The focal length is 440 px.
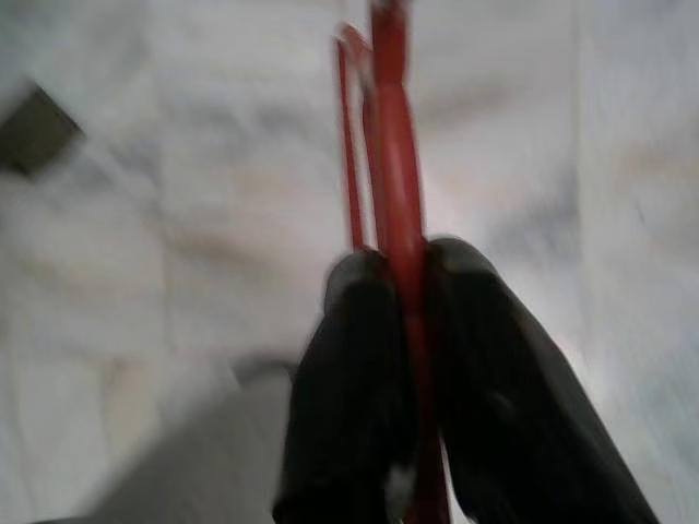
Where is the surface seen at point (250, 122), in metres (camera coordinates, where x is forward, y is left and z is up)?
(0.636, 0.142, 0.193)

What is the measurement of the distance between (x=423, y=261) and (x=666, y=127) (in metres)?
0.651

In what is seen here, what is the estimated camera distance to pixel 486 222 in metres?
0.595

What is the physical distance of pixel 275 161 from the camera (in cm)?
63.0

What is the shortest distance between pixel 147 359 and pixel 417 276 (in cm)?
67.6

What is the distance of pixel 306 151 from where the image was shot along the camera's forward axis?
62.5cm

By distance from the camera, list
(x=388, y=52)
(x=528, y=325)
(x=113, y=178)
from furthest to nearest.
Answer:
(x=113, y=178) → (x=388, y=52) → (x=528, y=325)

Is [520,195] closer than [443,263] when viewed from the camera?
No

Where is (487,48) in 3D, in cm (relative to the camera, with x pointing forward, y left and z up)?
(59.6, -18.9, 28.3)

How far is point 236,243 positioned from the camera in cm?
63.8

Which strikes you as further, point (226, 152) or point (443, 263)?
point (226, 152)

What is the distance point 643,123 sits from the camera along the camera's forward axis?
573mm

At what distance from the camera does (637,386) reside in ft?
1.866

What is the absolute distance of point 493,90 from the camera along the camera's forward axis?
59.5 centimetres

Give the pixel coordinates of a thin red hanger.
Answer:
(388, 131)

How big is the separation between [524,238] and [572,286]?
0.089 metres

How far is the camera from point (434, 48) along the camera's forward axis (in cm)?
60.3

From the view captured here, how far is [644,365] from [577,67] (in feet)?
1.322
